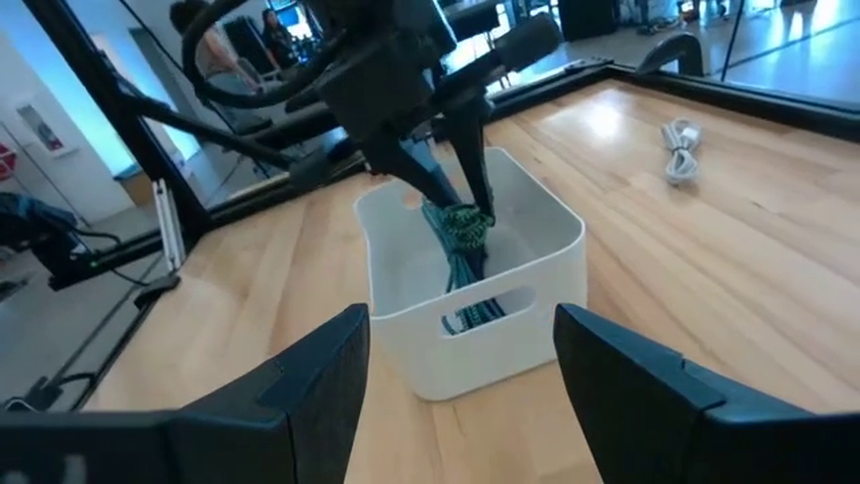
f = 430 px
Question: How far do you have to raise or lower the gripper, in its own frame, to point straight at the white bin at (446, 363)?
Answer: down 10.2 cm

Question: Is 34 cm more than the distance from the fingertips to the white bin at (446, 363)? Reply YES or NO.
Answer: YES

